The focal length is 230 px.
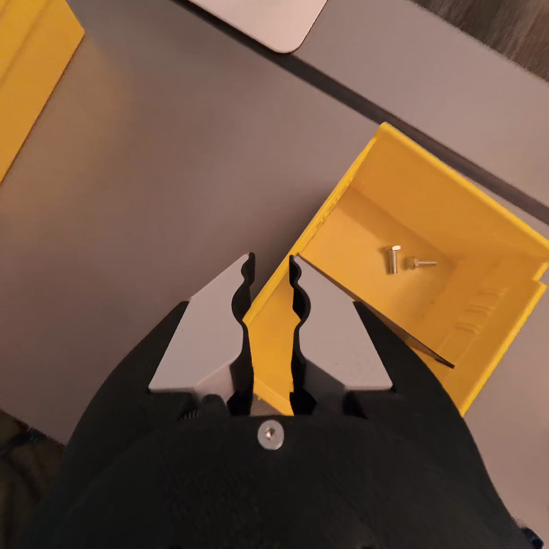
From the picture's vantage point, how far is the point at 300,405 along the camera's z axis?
28.7 cm

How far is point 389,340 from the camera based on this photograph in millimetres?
76

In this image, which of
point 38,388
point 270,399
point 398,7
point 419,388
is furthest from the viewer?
point 398,7

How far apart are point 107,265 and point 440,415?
1.180 ft

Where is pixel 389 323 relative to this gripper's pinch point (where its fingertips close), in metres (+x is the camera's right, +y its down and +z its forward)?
(0.126, 0.068, 0.098)

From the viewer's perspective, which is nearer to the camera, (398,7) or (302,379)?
(302,379)

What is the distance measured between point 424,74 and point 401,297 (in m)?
0.316

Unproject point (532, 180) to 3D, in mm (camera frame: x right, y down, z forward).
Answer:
(363, -132, 324)

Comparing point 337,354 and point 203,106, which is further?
point 203,106

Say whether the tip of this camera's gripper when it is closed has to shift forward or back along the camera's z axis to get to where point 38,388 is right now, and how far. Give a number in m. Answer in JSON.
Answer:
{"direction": "forward", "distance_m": 0.143}

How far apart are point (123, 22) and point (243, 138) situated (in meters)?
0.224

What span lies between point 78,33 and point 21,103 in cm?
12.0

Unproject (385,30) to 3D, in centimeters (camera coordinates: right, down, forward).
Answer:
(15.5, -34.2, 32.3)

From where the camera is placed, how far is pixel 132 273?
0.303 meters

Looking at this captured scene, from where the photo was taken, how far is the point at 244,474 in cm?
4.4

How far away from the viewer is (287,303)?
1.011ft

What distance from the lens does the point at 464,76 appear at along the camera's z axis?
1.068 ft

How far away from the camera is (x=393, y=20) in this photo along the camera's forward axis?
1.063 ft

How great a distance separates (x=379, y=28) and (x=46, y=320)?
1.965ft

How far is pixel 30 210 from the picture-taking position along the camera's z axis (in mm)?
300

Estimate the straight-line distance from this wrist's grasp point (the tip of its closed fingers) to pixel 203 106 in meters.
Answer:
0.282

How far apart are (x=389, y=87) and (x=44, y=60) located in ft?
1.446

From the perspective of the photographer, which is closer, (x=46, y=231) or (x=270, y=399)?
(x=270, y=399)

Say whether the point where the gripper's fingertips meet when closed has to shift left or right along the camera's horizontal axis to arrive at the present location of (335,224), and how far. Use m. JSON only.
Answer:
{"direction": "right", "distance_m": 0.084}

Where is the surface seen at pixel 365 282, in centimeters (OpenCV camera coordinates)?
(12.3, 1.0, 31.0)

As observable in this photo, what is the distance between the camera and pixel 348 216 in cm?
31.3

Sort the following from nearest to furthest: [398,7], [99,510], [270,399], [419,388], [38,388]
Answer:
1. [99,510]
2. [419,388]
3. [270,399]
4. [38,388]
5. [398,7]
